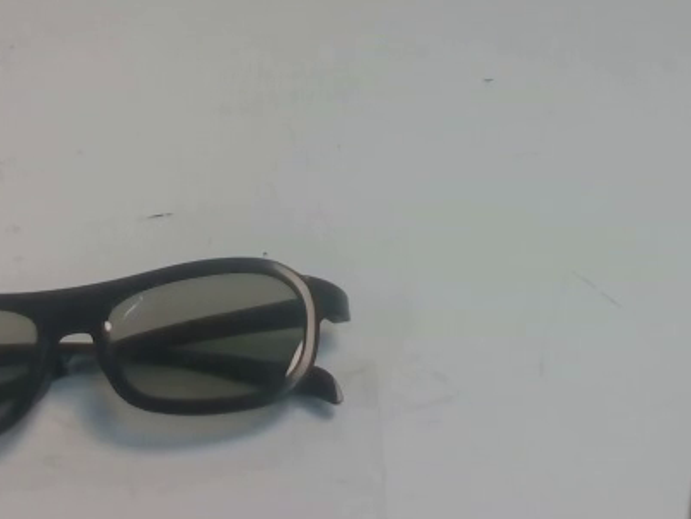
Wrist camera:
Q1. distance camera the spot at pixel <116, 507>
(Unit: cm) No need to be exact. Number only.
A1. 28

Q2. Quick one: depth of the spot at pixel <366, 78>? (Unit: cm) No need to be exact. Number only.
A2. 43

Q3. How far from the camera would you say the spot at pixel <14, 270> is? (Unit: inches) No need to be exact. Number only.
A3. 14

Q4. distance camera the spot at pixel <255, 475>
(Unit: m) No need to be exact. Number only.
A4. 0.28

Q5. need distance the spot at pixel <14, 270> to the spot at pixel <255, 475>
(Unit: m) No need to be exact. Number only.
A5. 0.13

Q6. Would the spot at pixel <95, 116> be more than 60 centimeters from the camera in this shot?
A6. nope

